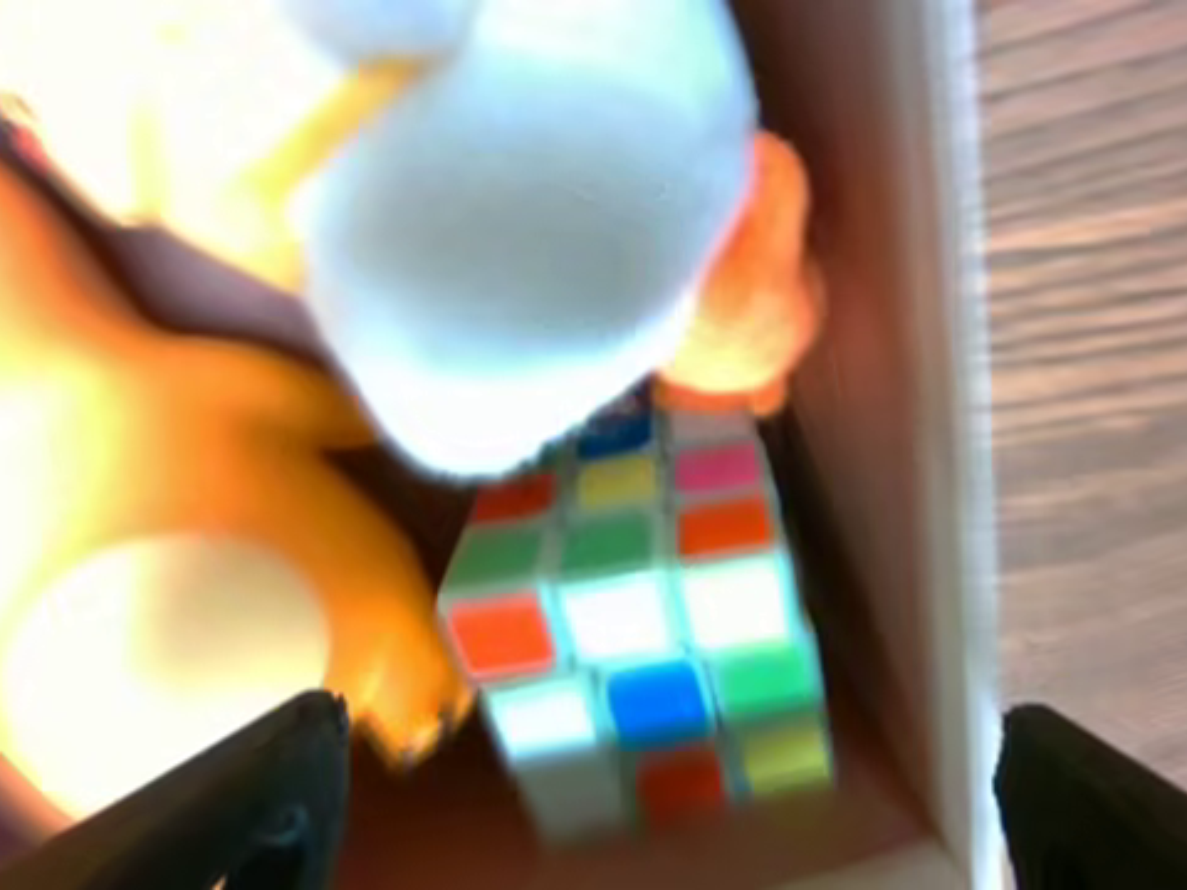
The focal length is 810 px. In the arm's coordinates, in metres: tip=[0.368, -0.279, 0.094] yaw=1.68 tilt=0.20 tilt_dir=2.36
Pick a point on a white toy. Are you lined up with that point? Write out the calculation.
White toy: at (530, 223)
Spot straight below the gripper: (639, 588)
Gap right in the image ≈ -0.014 m
Gap up in the image ≈ 0.056 m
Image right, in the arm's axes = (cos(yaw), sin(yaw)) = (cos(1.68), sin(1.68)) = (-0.109, 0.994)
Image up, in the arm's axes = (-sin(yaw), cos(yaw)) = (-0.994, -0.109)
Move = gap right * image right + gap up * image up = -0.014 * (-0.109, 0.994) + 0.056 * (-0.994, -0.109) = (-0.054, -0.020) m
New position = tip + move = (0.368, -0.279) + (-0.054, -0.020) = (0.314, -0.299) m
Distance to move = sqrt((-0.054)^2 + (-0.020)^2) = 0.058 m
Lined up (within 0.02 m)? 0.058 >= 0.02, so no
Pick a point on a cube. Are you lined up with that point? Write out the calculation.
Cube: at (639, 619)
Spot straight below the gripper: (639, 588)
Gap right in the image ≈ 0.000 m
Gap up in the image ≈ -0.006 m
Image right, in the arm's axes = (cos(yaw), sin(yaw)) = (cos(1.68), sin(1.68)) = (-0.109, 0.994)
Image up, in the arm's axes = (-sin(yaw), cos(yaw)) = (-0.994, -0.109)
Move = gap right * image right + gap up * image up = 0.000 * (-0.109, 0.994) + (-0.006) * (-0.994, -0.109) = (0.006, 0.001) m
New position = tip + move = (0.368, -0.279) + (0.006, 0.001) = (0.374, -0.278) m
Distance to move = sqrt(0.006^2 + 0.001^2) = 0.006 m
Lined up (within 0.02 m)? 0.006 < 0.02, so yes
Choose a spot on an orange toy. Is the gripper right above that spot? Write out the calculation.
Orange toy: at (107, 569)
Spot straight below the gripper: (639, 588)
Gap right in the image ≈ -0.078 m
Gap up in the image ≈ 0.008 m
Image right, in the arm's axes = (cos(yaw), sin(yaw)) = (cos(1.68), sin(1.68)) = (-0.109, 0.994)
Image up, in the arm's axes = (-sin(yaw), cos(yaw)) = (-0.994, -0.109)
Move = gap right * image right + gap up * image up = -0.078 * (-0.109, 0.994) + 0.008 * (-0.994, -0.109) = (0.001, -0.078) m
New position = tip + move = (0.368, -0.279) + (0.001, -0.078) = (0.369, -0.357) m
Distance to move = sqrt(0.001^2 + (-0.078)^2) = 0.078 m
Lined up (within 0.02 m)? 0.078 >= 0.02, so no
